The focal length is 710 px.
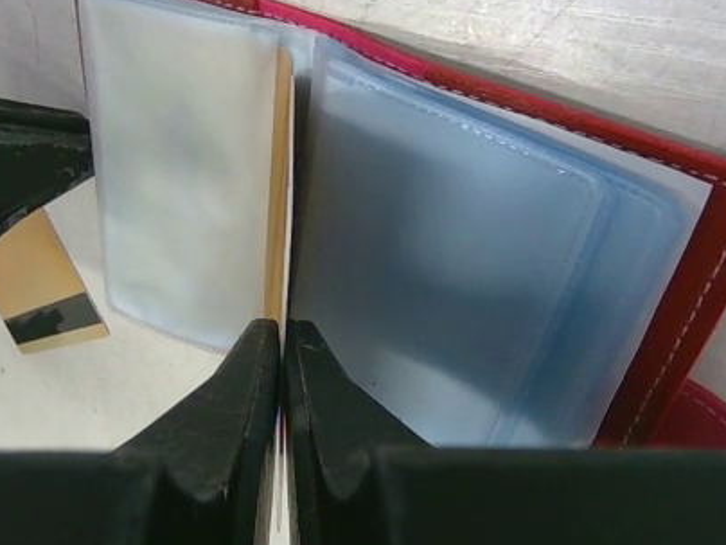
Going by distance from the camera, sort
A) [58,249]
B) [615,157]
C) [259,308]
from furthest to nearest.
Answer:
1. [58,249]
2. [259,308]
3. [615,157]

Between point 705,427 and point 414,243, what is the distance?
0.197 ft

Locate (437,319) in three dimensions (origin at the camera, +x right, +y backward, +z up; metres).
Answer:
(0.015, -0.145, -0.009)

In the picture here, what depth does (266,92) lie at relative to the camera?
150 millimetres

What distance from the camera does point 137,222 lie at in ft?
0.618

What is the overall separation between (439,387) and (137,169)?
0.094m

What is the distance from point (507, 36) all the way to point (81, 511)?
0.108 metres

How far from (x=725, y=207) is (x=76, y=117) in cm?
15.9

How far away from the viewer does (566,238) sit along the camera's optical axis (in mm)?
122

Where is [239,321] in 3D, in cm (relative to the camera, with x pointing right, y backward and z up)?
(-3.3, -18.8, -1.3)

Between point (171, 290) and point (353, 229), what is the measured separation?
0.230 ft

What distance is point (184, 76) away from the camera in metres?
0.158

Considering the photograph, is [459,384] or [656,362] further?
[459,384]

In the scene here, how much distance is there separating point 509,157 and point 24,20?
153 mm

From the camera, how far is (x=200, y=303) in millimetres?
192

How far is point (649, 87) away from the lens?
111mm

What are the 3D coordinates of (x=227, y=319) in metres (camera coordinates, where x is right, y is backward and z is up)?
(-0.037, -0.190, -0.013)

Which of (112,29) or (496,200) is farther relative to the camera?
(112,29)

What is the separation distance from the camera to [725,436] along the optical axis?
0.128 metres

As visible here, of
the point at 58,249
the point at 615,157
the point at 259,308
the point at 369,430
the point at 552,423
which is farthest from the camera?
the point at 58,249

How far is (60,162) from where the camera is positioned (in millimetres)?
185

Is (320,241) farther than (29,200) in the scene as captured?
No

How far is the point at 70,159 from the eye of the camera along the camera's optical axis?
0.185 meters
